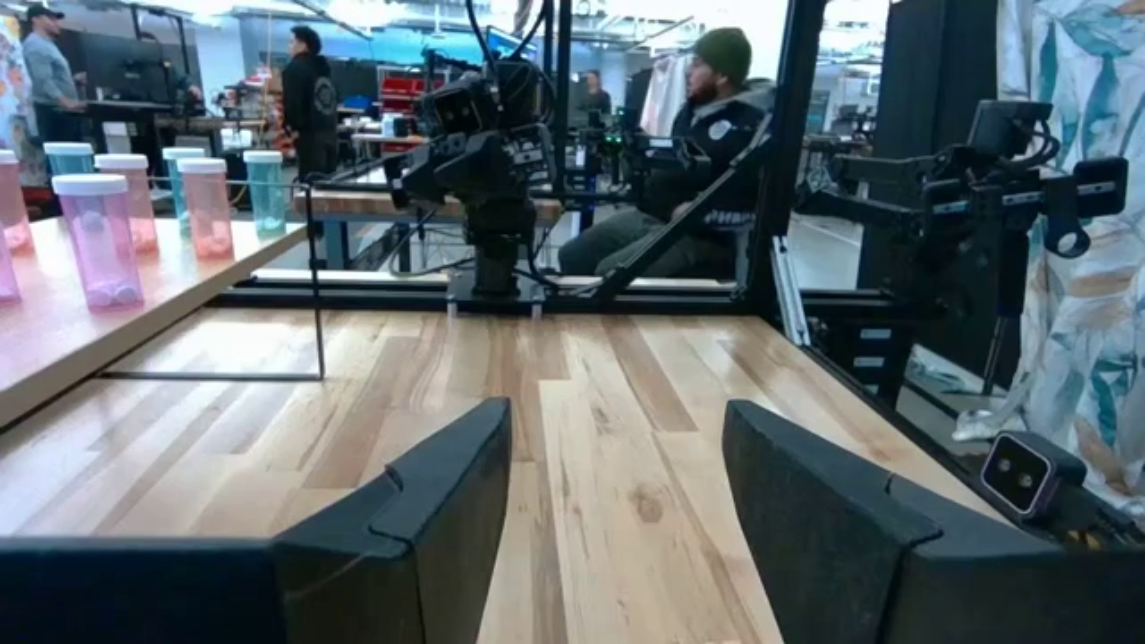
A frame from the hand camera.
Query: How big is the pink bottle @ x=93, y=194 along its longest side? Roughly is fine.
Result: 6 centimeters
Query: What distance is the pink bottle @ x=93, y=194 from the camera at? Roughly is fine.
Result: 26 centimeters
